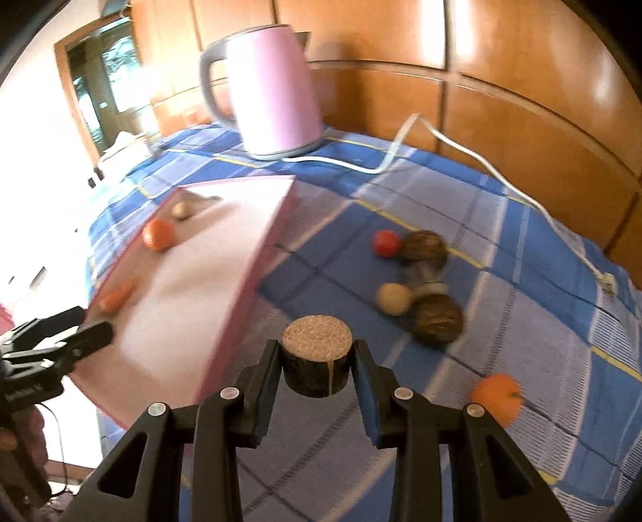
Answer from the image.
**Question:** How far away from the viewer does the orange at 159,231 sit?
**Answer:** 24 cm

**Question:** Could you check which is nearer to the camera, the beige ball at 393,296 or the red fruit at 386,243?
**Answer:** the beige ball

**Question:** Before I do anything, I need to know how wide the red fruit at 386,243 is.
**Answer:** 3 cm

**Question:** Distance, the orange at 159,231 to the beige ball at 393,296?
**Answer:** 26 cm

